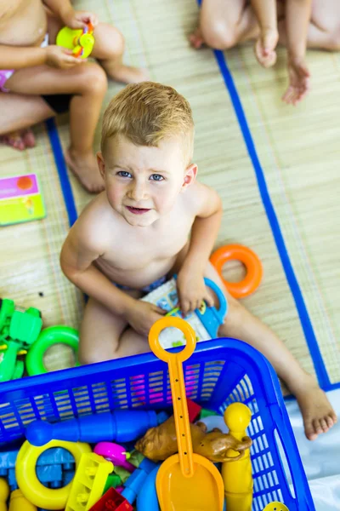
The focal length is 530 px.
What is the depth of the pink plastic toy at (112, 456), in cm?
87.1
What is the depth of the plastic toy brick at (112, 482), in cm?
85.7
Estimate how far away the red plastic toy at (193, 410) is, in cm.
90.7
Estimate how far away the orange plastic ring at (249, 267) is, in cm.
111.6
